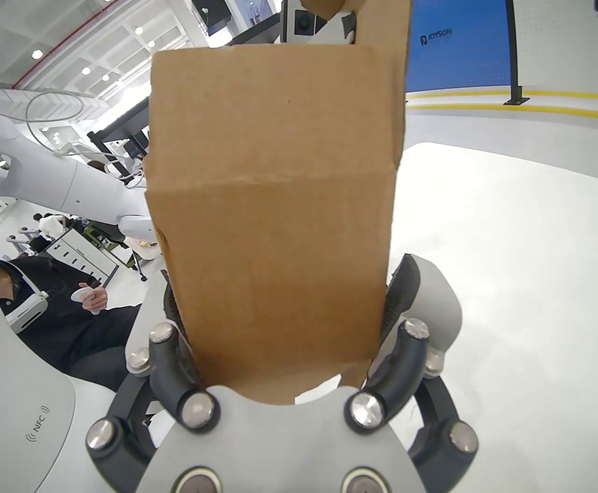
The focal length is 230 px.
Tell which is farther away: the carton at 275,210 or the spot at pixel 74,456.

the spot at pixel 74,456

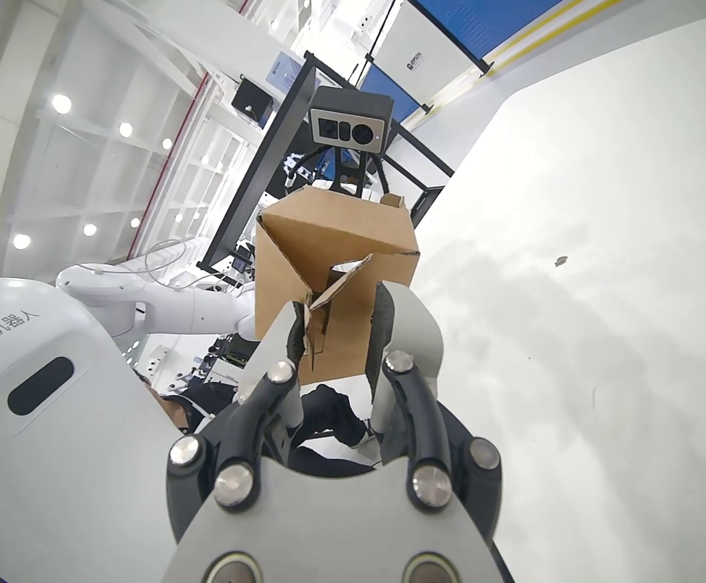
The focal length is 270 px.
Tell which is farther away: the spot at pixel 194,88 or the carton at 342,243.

the spot at pixel 194,88

